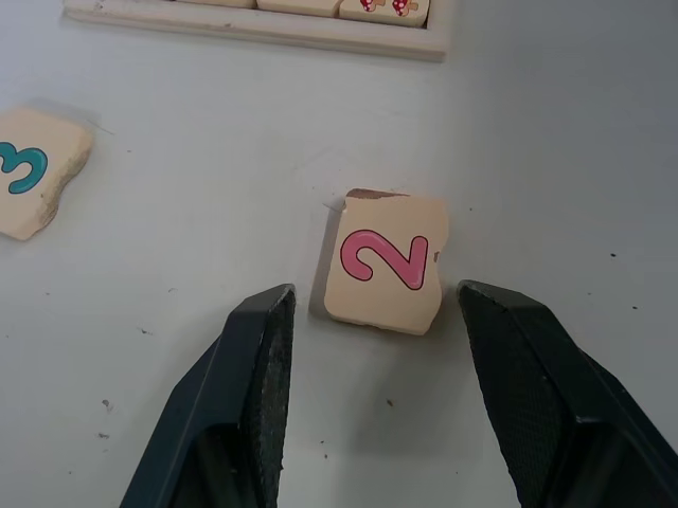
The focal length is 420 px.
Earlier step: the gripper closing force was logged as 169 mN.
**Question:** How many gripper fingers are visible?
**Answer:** There are two gripper fingers visible.

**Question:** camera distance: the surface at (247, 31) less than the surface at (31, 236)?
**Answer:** no

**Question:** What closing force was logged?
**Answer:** The logged closing force was 169 mN.

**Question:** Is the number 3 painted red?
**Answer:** No, it's teal.

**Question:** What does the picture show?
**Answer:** A dark two-fingered gripper is positioned around a small numbered piece on a pale surface, with another numbered piece and part of a wooden tray nearby.

